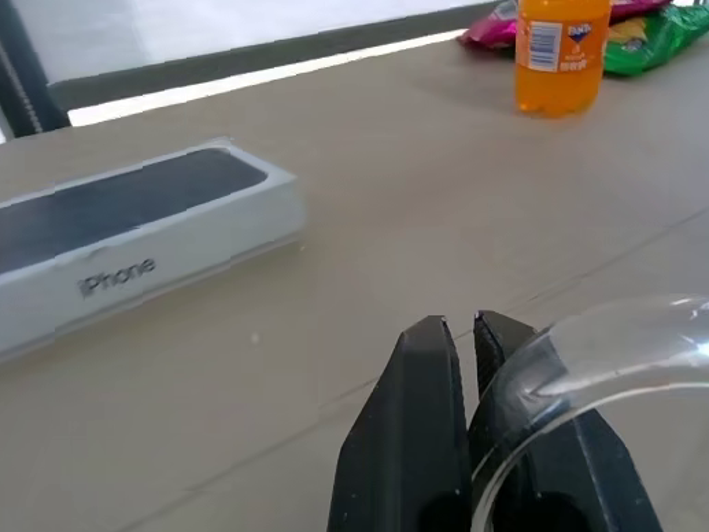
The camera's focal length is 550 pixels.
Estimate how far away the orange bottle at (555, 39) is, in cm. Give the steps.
Real size ≈ 6.1 cm
Edge pixels: (517, 36), (605, 43)
Size in pixels = √((605 - 517)² + (43 - 36)²) = 88 px
Distance = focal length × real size / size in pixels = 550 × 6.1 / 88 = 38.1 cm
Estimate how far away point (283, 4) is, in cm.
65.1
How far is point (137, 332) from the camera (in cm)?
23.1
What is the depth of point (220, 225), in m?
0.25
